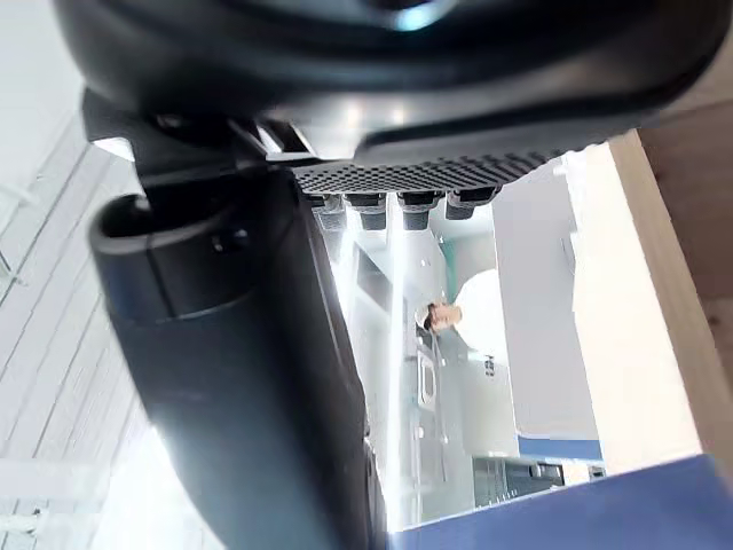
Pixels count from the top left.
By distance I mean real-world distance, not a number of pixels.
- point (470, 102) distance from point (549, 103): 0.4 inches
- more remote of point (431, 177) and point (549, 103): Point (431, 177)
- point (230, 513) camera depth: 2.4 inches
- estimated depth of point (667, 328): 7.6 inches
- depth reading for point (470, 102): 1.9 inches
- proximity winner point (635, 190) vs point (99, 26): Point (99, 26)
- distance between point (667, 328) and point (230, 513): 9.2 inches
